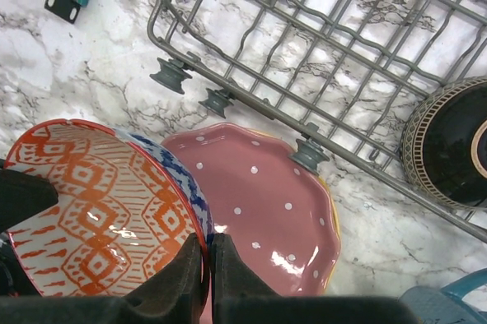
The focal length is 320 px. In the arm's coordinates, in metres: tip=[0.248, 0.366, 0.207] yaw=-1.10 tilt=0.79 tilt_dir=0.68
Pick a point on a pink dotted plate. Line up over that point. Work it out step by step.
Pink dotted plate: pixel (275, 209)
Where the gripper would land: (252, 205)
Offset right in the image ≈ 0.020 m
Offset up in the image ≈ -0.003 m
Image right, in the arm's axes = (cos(yaw), sin(yaw)) = (cos(-1.10), sin(-1.10)) = (0.454, -0.891)
Image up, in the arm's axes = (-sin(yaw), cos(yaw)) = (0.891, 0.454)
Move = offset right · image right + offset up · image up = 0.020 · (0.454, -0.891) + (-0.003) · (0.891, 0.454) = (0.006, -0.019) m
Target = tip + move = (0.248, 0.366) + (0.006, -0.019) = (0.254, 0.347) m
Length of the move = √(0.006² + (-0.019)²) = 0.01992 m
Lined up before the move (within 0.02 m)? 0.01992 < 0.02, so yes
